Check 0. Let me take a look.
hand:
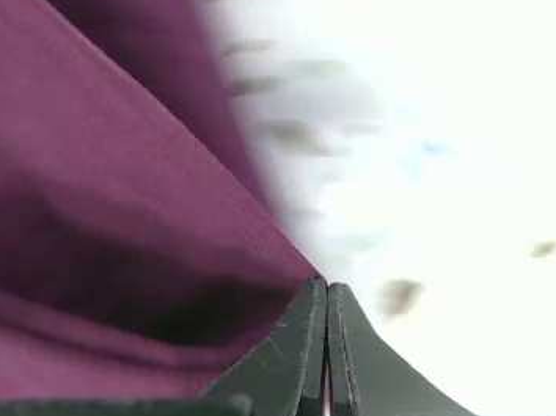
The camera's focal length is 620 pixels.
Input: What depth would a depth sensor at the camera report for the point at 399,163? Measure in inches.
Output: 8.8
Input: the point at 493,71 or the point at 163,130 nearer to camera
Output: point at 163,130
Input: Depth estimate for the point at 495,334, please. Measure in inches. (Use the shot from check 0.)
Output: 9.5
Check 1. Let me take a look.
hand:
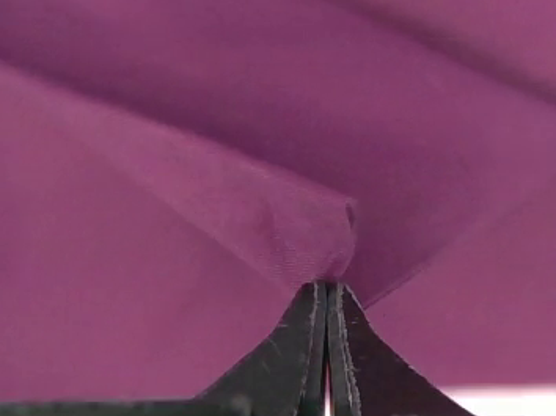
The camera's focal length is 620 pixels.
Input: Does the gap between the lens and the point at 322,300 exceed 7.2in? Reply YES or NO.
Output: NO
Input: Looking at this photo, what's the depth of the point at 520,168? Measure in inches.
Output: 8.8
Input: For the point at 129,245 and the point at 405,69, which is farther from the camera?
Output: point at 129,245
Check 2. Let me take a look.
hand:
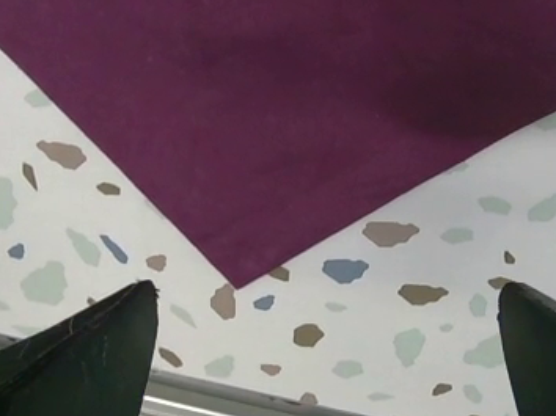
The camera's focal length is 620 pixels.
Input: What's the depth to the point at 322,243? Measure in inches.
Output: 9.6
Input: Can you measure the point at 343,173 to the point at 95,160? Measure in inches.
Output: 4.0
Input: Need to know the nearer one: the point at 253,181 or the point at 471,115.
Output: point at 471,115
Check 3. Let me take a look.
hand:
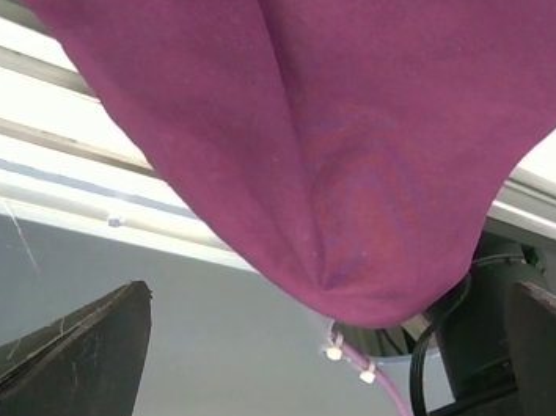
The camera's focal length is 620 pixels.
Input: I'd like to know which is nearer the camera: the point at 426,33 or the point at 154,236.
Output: point at 426,33
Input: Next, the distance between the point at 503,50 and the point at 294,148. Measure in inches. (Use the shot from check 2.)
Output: 3.1
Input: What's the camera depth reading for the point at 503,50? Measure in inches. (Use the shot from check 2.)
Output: 7.2
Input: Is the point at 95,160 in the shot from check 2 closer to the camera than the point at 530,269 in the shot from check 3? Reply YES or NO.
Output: YES
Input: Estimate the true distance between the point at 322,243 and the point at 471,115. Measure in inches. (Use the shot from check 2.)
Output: 3.1
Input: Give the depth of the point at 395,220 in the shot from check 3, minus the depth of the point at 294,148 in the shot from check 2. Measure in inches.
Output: 2.2
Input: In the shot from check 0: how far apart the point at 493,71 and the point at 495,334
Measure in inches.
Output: 4.1
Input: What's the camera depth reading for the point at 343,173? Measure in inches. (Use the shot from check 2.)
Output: 8.7
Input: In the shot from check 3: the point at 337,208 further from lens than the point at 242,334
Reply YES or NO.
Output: NO
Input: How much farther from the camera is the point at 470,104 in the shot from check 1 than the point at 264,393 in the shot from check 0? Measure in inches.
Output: 5.5
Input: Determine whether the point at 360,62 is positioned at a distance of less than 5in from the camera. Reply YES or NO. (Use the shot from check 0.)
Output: NO
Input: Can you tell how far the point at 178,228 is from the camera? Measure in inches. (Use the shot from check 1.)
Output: 10.1
